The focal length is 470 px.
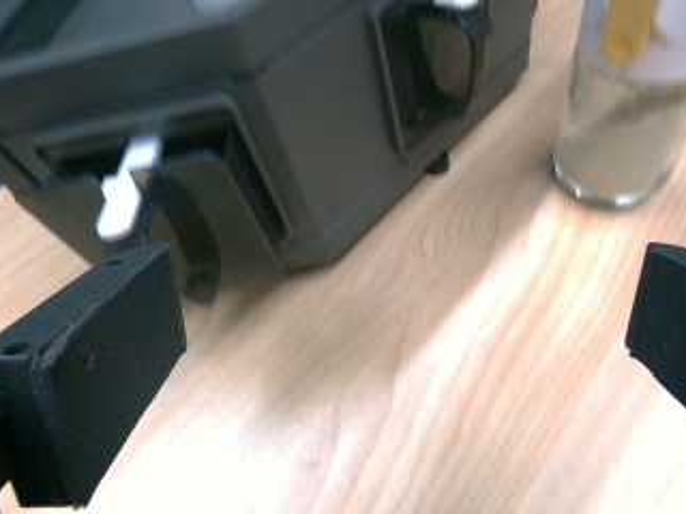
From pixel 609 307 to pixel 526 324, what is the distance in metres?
0.04

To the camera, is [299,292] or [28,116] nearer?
[28,116]

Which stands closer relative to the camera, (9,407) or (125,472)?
(9,407)

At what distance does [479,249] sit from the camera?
0.24 metres

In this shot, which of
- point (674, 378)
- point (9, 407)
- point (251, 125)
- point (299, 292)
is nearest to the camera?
point (9, 407)

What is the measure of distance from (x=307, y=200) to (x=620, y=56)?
14.3 cm

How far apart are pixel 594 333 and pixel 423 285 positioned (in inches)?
3.16

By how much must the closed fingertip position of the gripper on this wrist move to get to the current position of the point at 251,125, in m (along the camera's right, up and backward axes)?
(-0.049, 0.051, -0.065)

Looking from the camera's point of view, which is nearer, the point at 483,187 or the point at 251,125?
the point at 251,125

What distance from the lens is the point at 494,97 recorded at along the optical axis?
0.30 metres

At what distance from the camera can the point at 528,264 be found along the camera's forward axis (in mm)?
228

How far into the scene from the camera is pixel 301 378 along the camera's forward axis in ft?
0.70

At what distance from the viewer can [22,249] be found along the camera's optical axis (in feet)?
1.04

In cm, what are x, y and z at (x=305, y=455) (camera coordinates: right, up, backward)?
(-1.5, -8.0, -18.9)

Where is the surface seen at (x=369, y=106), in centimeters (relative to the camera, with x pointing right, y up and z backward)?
(1.3, 6.9, -21.2)

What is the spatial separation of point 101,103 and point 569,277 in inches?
8.34

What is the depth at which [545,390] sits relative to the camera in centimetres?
18.4

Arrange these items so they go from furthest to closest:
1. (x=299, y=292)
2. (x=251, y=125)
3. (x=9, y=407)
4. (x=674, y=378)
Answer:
(x=299, y=292) → (x=251, y=125) → (x=674, y=378) → (x=9, y=407)

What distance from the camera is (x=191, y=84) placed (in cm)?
16.5

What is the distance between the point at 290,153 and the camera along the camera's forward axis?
0.619ft

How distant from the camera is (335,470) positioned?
0.18 m

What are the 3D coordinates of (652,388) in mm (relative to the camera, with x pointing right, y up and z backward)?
(122, -52, -175)

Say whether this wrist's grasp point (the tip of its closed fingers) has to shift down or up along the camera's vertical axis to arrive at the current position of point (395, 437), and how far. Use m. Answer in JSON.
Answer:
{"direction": "down", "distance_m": 0.071}

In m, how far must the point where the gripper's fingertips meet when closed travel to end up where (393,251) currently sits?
0.14

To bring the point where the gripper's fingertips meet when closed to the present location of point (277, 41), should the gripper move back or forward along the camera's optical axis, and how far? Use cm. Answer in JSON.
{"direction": "forward", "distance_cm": 5.1}

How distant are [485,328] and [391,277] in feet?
0.18

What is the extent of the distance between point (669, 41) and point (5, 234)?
1.303ft
